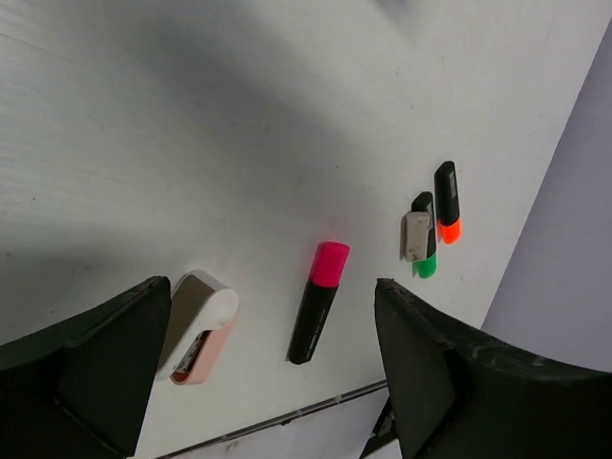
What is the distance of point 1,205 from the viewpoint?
156mm

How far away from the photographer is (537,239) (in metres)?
0.809

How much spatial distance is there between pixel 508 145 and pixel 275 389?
0.447m

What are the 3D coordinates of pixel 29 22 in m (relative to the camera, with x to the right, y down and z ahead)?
(-0.100, -0.075, 0.145)

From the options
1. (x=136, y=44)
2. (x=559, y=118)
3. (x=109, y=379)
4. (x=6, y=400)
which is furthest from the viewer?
(x=559, y=118)

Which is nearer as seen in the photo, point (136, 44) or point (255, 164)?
point (136, 44)

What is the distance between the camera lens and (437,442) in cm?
8.7

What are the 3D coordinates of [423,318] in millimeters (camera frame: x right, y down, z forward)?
(28, 22, 102)

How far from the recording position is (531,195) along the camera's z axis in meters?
0.746

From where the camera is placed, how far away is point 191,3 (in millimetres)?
187

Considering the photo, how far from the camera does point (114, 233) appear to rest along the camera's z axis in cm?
19.5

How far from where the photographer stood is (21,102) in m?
0.151

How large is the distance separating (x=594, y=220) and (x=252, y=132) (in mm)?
758

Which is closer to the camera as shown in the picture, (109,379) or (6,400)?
(6,400)

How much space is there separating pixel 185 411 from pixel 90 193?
0.554 ft

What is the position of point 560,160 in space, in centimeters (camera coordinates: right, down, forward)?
(47.8, -13.0, 80.3)

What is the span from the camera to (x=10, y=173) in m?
0.155

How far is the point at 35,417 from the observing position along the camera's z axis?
6.7 cm

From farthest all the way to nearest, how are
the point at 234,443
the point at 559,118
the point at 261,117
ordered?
the point at 559,118
the point at 234,443
the point at 261,117

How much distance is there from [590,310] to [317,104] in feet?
2.388

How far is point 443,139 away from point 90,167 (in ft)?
1.110

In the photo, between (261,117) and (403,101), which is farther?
(403,101)

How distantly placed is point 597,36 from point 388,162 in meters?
0.611
